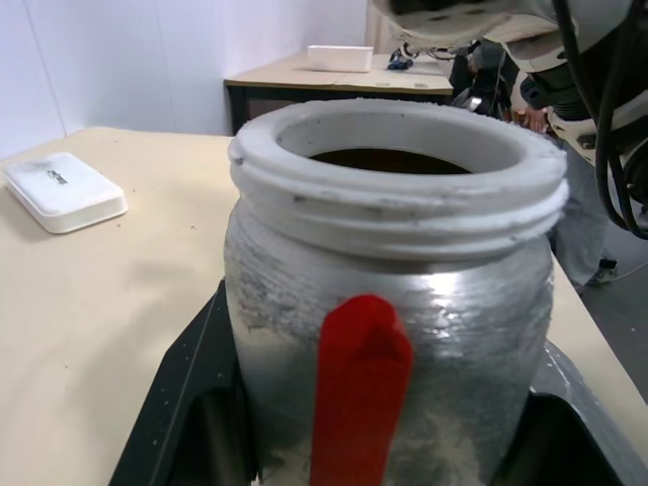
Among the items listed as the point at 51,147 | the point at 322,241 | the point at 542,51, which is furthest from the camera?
the point at 51,147

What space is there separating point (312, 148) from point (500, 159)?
0.031m

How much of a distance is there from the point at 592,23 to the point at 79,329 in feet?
1.140

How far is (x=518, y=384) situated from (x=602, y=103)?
0.214 metres

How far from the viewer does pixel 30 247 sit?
354mm

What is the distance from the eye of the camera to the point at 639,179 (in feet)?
0.764

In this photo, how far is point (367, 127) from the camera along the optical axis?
7.0cm

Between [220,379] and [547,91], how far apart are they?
259mm

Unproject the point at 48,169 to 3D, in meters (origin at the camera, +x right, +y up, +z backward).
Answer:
(-0.299, 0.081, -0.427)

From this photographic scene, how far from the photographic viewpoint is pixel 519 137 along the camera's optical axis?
0.062 m

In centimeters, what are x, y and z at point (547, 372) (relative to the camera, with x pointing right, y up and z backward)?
(3.6, -2.1, -6.4)

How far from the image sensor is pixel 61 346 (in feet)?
0.838

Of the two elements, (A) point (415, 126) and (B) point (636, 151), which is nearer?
(A) point (415, 126)

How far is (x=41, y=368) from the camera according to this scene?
0.789 ft

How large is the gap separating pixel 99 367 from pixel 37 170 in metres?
0.293

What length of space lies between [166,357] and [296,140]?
4.1cm

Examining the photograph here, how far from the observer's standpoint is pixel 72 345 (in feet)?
0.841

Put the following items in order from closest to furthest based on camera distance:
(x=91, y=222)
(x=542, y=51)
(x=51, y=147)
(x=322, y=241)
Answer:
(x=322, y=241)
(x=542, y=51)
(x=91, y=222)
(x=51, y=147)

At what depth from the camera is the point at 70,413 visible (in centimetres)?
21.7

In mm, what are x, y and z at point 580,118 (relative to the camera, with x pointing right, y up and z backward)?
(159, 78, -243)

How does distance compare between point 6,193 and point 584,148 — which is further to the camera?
point 6,193

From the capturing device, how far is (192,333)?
6.9 centimetres
